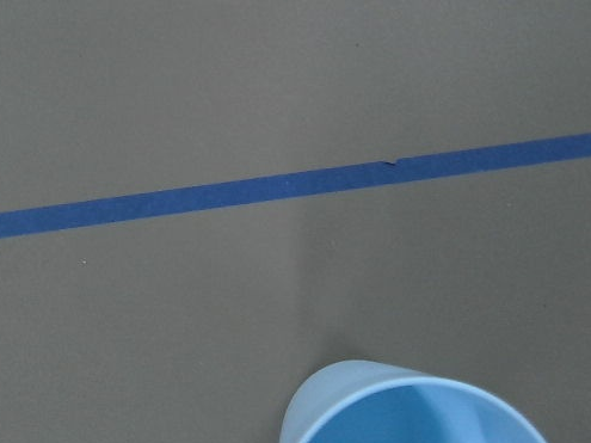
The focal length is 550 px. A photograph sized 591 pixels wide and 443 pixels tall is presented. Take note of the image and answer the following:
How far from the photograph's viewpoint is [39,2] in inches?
8.76

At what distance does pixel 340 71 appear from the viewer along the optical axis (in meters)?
0.233

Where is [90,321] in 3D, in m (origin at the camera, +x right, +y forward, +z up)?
(-0.082, 0.218, -0.040)

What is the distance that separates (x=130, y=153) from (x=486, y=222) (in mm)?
150

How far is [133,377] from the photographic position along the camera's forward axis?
219 mm

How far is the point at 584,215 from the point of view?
240 mm

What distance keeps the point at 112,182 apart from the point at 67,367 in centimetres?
7.5

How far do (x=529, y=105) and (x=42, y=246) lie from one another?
0.211 meters

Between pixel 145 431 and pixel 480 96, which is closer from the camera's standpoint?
pixel 145 431

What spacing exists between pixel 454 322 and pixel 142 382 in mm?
128

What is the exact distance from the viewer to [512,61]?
241mm

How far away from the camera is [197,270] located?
0.733 feet

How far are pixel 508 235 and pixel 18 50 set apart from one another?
0.712 ft

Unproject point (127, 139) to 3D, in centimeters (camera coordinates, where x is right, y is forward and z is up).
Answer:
(-6.9, 22.3, 3.4)

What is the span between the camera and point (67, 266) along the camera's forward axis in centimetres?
21.8

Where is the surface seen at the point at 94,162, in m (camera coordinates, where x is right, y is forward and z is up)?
(-0.082, 0.222, 0.024)

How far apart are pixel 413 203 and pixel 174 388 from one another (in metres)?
0.123

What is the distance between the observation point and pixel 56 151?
0.220m

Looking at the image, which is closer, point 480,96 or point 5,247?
point 5,247

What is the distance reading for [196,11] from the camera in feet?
0.751
